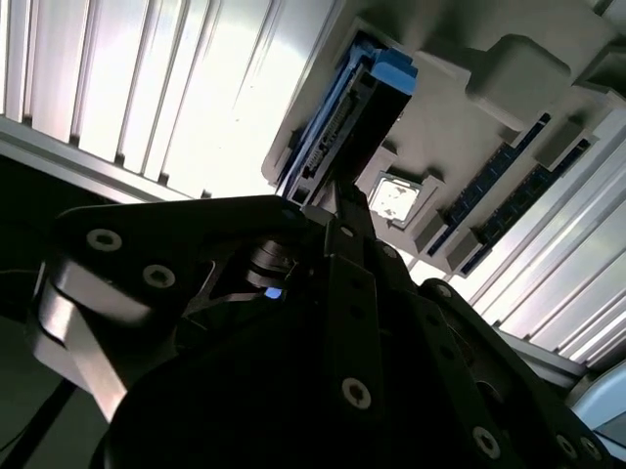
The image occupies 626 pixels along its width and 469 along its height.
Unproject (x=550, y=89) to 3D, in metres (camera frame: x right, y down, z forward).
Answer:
(0.093, -0.056, 0.150)

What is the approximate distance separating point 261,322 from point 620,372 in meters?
0.45

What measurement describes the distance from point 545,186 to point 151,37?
1.030ft

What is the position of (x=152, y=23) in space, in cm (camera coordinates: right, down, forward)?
(-11.6, -15.2, 27.8)

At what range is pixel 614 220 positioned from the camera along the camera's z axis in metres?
0.34

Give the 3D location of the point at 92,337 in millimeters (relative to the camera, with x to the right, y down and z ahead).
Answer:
(-40, 19, 71)

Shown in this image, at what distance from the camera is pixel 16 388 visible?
4.111ft

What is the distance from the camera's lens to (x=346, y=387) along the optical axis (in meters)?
0.07

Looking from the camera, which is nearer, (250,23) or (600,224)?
(250,23)

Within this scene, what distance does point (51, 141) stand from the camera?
325mm

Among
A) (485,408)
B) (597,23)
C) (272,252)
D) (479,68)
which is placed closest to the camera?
(485,408)

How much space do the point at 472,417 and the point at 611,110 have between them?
0.31 metres

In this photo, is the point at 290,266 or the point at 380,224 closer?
the point at 290,266

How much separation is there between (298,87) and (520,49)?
0.18 m

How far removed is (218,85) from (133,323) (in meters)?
0.26

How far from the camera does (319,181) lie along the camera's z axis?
0.547ft

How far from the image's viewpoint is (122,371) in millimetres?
67

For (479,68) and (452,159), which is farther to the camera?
(452,159)

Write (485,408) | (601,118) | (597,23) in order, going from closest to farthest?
(485,408), (597,23), (601,118)

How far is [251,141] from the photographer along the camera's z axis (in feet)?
1.05

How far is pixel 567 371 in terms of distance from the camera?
0.43m

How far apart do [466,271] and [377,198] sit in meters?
0.10

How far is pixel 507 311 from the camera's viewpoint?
1.288 feet
